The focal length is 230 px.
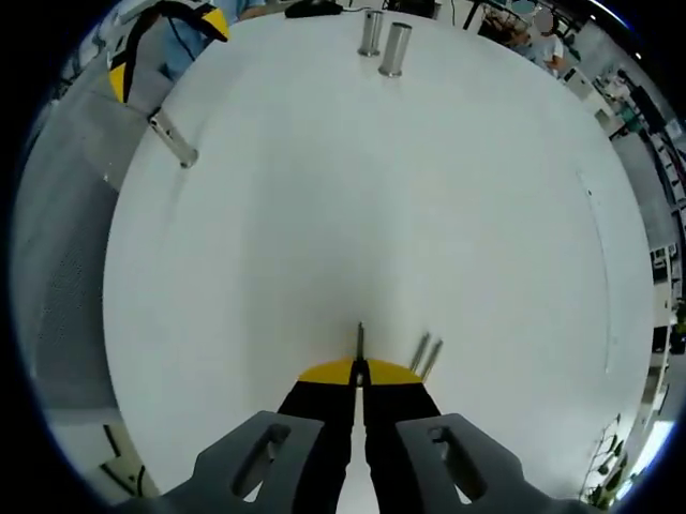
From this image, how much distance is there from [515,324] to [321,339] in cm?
13.9

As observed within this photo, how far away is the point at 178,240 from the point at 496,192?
0.250 m

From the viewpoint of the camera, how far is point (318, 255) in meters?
0.134

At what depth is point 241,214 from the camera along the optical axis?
0.443ft

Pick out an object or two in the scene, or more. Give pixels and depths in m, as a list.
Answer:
- spare cotters (419, 353): 0.126 m
- thin cotter (359, 337): 0.124 m

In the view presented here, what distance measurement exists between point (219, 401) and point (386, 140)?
22.0 centimetres

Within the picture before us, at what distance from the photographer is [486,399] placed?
0.396ft

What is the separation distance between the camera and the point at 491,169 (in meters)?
0.161

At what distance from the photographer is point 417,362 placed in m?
0.124

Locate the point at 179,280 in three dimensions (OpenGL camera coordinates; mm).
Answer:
(-120, -13, -122)

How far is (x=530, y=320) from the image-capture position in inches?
5.33

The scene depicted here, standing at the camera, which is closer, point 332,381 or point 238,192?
point 332,381

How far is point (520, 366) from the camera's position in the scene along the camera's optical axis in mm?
127

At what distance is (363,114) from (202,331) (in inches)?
7.99

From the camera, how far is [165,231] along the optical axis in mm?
128

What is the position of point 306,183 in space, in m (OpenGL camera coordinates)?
(-0.032, 0.052, -0.143)

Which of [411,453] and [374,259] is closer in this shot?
[411,453]

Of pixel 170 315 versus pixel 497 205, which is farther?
pixel 497 205
